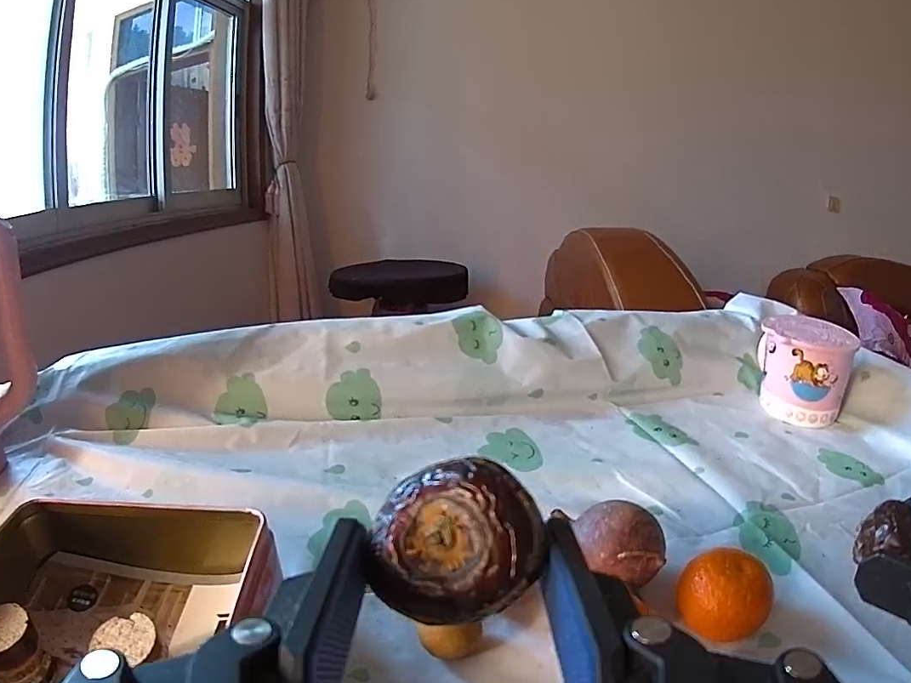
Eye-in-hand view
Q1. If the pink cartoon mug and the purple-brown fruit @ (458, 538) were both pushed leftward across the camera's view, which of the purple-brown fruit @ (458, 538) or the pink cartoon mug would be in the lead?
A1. the purple-brown fruit

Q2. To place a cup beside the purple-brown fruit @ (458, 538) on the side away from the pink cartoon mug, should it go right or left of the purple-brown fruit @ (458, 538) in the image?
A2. left

